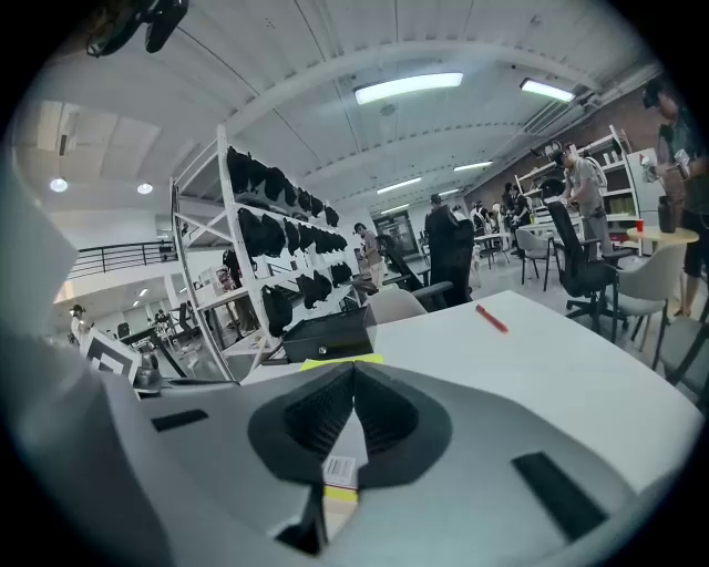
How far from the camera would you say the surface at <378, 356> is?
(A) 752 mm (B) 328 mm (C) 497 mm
(B)

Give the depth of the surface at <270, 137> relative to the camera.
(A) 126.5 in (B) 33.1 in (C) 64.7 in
(C)

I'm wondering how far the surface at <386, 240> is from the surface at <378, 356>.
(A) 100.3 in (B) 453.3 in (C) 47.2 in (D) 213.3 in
(C)

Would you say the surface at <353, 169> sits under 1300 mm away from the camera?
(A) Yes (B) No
(B)

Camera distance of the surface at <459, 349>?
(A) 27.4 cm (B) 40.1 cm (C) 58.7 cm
(A)

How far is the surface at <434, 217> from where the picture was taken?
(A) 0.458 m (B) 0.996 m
(B)

